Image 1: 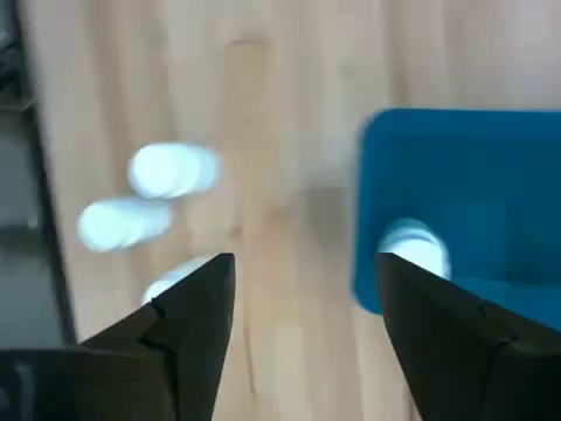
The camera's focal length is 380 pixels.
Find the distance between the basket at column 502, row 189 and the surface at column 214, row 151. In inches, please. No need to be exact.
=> 9
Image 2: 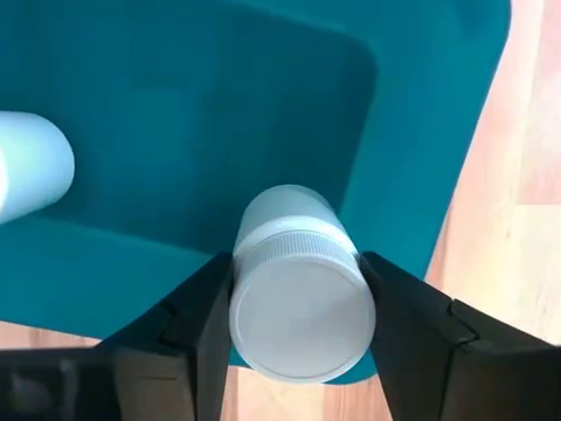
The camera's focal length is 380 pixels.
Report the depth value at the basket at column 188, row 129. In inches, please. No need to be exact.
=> 6
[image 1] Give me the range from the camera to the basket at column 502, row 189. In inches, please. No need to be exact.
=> 11
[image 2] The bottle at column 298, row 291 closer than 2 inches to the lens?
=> no
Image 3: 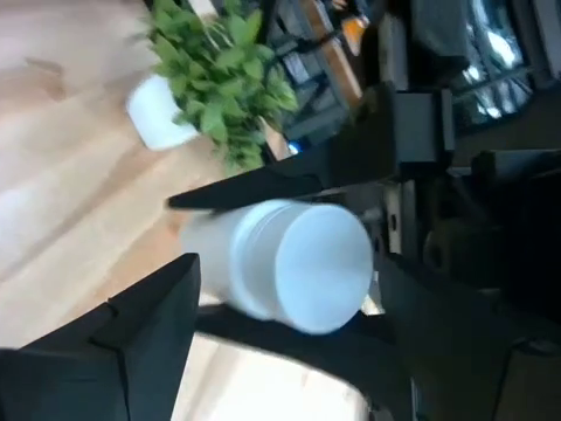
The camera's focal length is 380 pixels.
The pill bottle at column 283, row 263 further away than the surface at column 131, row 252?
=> no
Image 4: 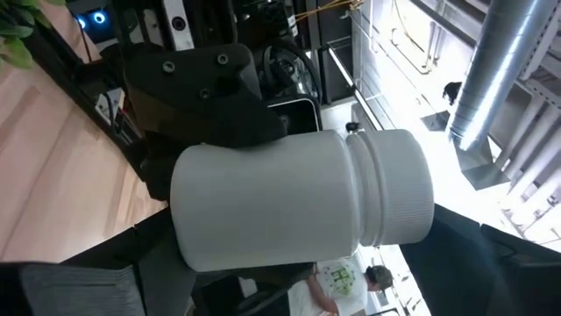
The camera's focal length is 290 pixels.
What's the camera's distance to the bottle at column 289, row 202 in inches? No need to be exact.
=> 3
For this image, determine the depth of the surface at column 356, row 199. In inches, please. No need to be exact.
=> 3
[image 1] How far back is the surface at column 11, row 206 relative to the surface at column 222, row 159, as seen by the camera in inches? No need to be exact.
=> 2
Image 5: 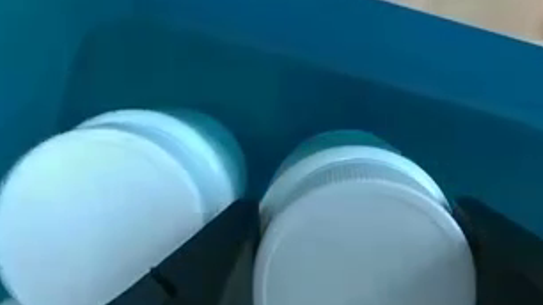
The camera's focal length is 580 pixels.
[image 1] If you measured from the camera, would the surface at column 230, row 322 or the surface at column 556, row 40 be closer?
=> surface at column 230, row 322
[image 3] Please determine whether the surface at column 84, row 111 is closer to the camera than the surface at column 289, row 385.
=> yes
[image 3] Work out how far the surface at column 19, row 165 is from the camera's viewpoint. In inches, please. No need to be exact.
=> 10
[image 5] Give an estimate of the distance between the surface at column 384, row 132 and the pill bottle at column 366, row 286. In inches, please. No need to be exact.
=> 3
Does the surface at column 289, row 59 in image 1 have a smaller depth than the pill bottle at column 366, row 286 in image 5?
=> no
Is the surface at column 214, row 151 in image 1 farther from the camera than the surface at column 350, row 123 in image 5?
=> yes
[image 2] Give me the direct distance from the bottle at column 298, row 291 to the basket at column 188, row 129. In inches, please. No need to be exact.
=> 4
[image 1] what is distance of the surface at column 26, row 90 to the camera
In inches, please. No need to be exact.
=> 13
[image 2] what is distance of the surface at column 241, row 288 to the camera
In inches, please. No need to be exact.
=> 3
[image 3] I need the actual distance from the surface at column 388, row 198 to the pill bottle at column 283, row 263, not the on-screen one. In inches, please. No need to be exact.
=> 2
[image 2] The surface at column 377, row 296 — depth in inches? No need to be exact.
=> 4
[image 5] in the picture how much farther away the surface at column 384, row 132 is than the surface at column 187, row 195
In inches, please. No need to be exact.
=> 3
